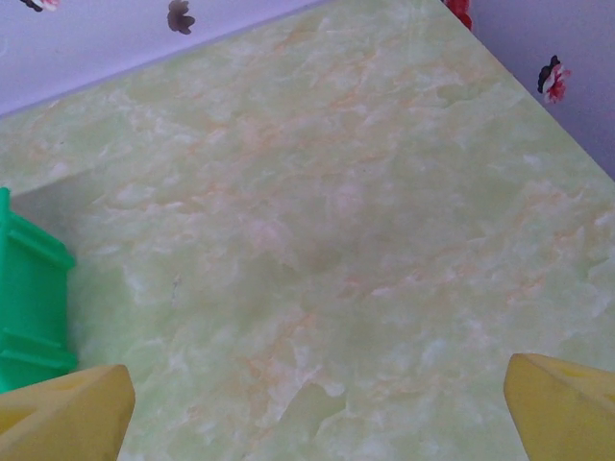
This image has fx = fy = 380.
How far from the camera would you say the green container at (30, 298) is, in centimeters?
Roughly 26.8 cm from the viewpoint.
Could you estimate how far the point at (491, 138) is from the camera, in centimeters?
Looks like 33.2 cm.
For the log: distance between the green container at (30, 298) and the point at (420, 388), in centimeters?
About 28.3 cm.
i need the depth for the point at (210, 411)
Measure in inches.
It's 10.2 in away.
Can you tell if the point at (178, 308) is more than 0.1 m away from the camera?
yes
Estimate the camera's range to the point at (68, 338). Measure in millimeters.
That's 299 mm.
